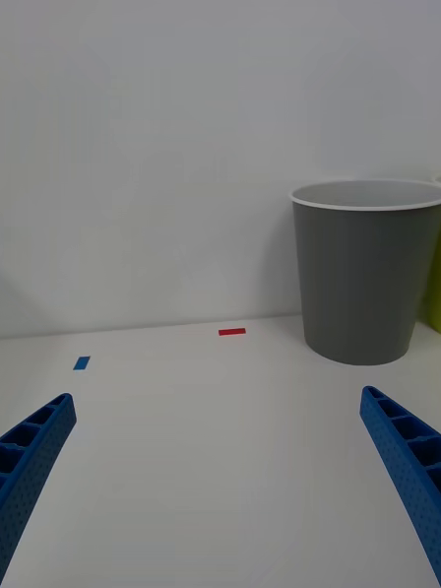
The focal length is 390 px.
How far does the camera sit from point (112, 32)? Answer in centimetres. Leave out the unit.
50
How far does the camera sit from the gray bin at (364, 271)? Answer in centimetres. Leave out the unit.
46
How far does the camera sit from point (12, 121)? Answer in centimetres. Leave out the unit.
53
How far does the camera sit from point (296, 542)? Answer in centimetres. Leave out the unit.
31
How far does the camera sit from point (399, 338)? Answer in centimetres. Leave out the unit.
52
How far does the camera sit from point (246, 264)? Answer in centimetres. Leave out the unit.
65
